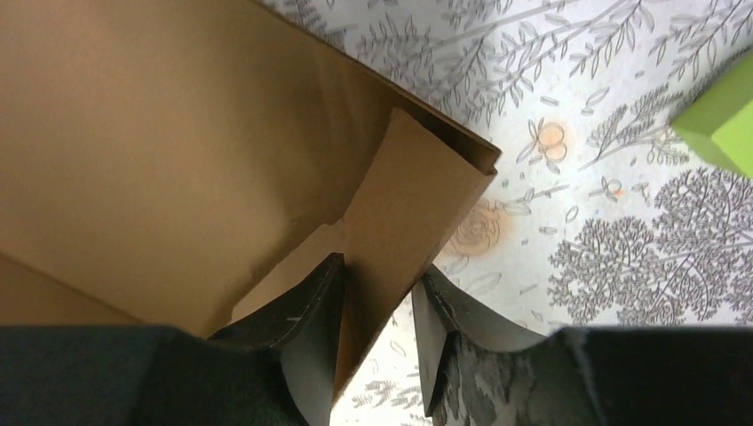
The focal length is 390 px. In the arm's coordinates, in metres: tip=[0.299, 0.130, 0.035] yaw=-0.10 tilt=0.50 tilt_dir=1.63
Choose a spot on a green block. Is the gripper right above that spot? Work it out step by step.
Green block: pixel (715, 123)
Going straight down, the gripper lands at: (378, 264)
Error right in the picture ≈ 0.117 m
Error up in the picture ≈ 0.053 m
Picture right, in the arm's axes = (cos(yaw), sin(yaw)) = (cos(-0.10), sin(-0.10)) = (0.995, -0.100)
Picture up, in the arm's axes = (-sin(yaw), cos(yaw)) = (0.100, 0.995)
Move = error right · picture right + error up · picture up = 0.117 · (0.995, -0.100) + 0.053 · (0.100, 0.995) = (0.122, 0.041) m
Goal = tip + move = (0.299, 0.130) + (0.122, 0.041) = (0.421, 0.171) m
Length of the move = √(0.122² + 0.041²) = 0.129 m
Lined up (within 0.02 m)? 0.129 ≥ 0.02, so no
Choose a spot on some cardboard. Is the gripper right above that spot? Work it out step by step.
Cardboard: pixel (205, 141)
Going straight down, the gripper lands at: (378, 264)
Error right in the picture ≈ -0.077 m
Error up in the picture ≈ 0.043 m
Picture right, in the arm's axes = (cos(yaw), sin(yaw)) = (cos(-0.10), sin(-0.10)) = (0.995, -0.100)
Picture up, in the arm's axes = (-sin(yaw), cos(yaw)) = (0.100, 0.995)
Move = error right · picture right + error up · picture up = -0.077 · (0.995, -0.100) + 0.043 · (0.100, 0.995) = (-0.072, 0.050) m
Goal = tip + move = (0.299, 0.130) + (-0.072, 0.050) = (0.227, 0.180) m
Length of the move = √((-0.072)² + 0.050²) = 0.088 m
Lined up (within 0.02 m)? 0.088 ≥ 0.02, so no
